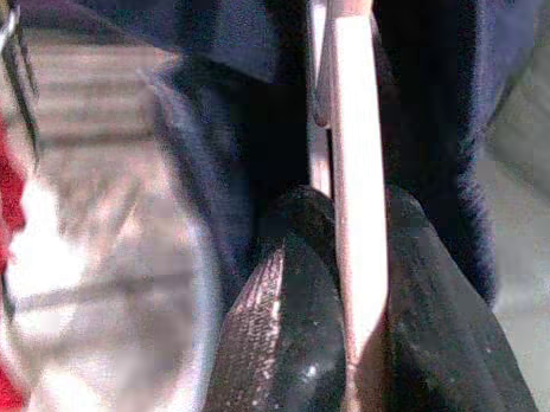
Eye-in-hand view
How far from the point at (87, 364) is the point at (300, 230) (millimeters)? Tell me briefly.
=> The direct distance between the point at (300, 230) and the point at (87, 364) works out to 1085mm.
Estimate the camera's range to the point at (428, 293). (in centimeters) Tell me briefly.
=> Looking through the camera, the point at (428, 293) is about 6.1cm away.
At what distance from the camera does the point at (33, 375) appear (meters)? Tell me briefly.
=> Along the camera's viewing axis, the point at (33, 375) is 1.009m out.
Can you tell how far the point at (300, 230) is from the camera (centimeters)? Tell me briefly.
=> Seen from the camera, the point at (300, 230) lies at a depth of 7.2cm.
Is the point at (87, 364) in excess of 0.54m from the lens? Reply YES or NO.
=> YES.
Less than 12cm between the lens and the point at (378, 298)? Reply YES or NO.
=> YES.
